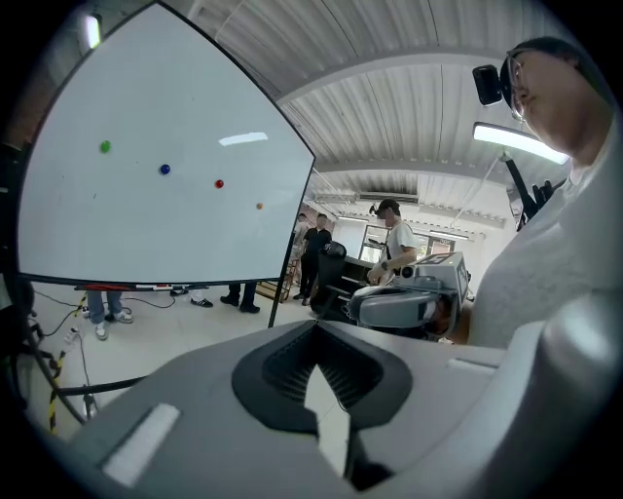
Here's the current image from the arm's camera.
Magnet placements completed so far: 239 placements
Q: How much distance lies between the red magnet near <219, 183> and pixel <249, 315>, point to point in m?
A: 1.52
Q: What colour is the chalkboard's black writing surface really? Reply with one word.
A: White
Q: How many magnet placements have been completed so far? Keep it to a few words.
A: 239 placements
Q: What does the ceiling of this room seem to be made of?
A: It seems to be made of corrugated metal sheets.
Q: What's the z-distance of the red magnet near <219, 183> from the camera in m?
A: 0.47
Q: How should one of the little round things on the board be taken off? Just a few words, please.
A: Pinch its sides and pull gently
